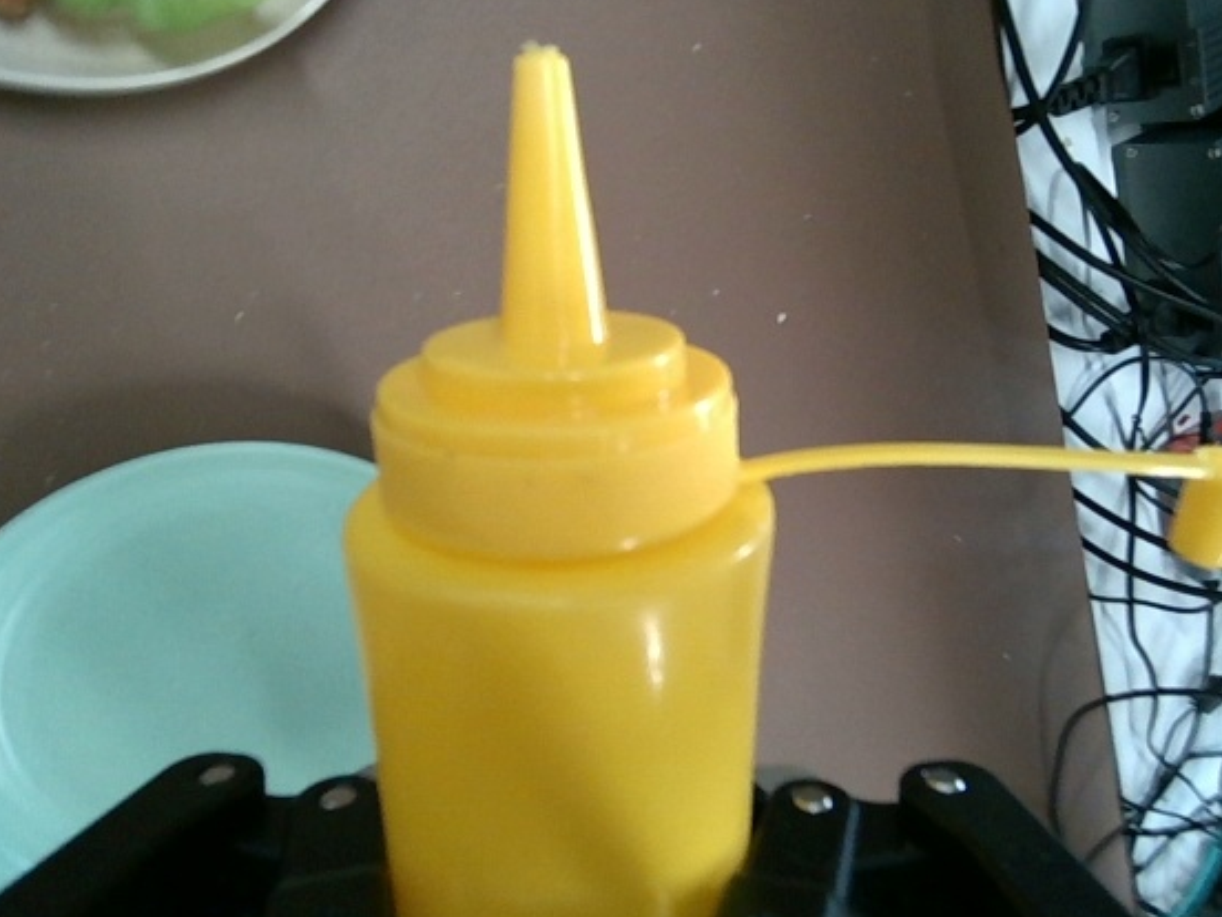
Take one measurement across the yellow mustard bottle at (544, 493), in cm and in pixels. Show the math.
True span ≈ 3.9 cm
Edges: (364, 493), (769, 493)
Apparent span = 769 - 364 = 405 px
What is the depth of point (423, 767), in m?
0.075
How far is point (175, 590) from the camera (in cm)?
29.9
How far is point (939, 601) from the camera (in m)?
0.479
